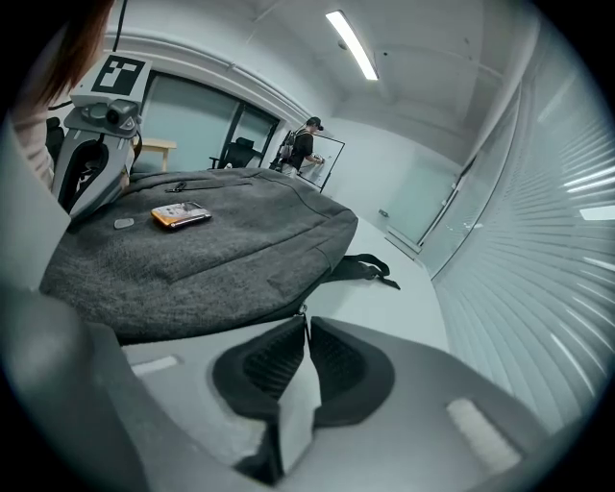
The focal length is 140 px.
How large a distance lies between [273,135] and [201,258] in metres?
3.720

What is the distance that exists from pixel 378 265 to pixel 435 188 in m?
2.758

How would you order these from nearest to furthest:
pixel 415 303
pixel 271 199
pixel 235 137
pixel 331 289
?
1. pixel 331 289
2. pixel 271 199
3. pixel 415 303
4. pixel 235 137

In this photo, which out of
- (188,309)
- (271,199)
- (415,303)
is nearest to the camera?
(188,309)

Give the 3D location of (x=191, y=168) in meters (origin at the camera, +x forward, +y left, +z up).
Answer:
(1.891, 2.009, 1.317)

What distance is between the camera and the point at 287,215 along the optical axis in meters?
0.242

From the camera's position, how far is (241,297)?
0.279 feet

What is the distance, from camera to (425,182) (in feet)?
6.626

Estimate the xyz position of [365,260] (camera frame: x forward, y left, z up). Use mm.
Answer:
(334, -136, -37)

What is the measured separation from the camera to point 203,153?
6.215 feet

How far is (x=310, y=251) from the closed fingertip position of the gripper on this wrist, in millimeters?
70

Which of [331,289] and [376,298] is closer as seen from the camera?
[331,289]

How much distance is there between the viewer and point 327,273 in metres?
0.148

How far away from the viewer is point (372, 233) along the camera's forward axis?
2.451 feet

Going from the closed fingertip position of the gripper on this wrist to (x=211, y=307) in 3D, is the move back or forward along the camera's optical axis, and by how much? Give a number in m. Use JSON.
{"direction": "back", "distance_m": 0.039}

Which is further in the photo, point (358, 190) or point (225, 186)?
point (358, 190)

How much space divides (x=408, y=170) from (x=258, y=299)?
3122 millimetres

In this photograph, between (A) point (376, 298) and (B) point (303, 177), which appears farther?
(B) point (303, 177)

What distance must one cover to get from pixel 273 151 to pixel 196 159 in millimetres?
1610

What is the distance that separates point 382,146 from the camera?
238.1 cm

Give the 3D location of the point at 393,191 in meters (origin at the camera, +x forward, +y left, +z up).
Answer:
(2.388, -1.570, 1.009)

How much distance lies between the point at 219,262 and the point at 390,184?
9.959ft

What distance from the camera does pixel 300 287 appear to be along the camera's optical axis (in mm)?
111

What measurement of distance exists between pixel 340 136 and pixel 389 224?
231.3 cm

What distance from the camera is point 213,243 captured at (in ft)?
0.421

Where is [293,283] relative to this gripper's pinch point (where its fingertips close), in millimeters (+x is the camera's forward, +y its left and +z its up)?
(5, 5, 23)

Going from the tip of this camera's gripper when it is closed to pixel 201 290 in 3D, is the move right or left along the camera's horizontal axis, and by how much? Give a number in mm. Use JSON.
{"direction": "left", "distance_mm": 64}
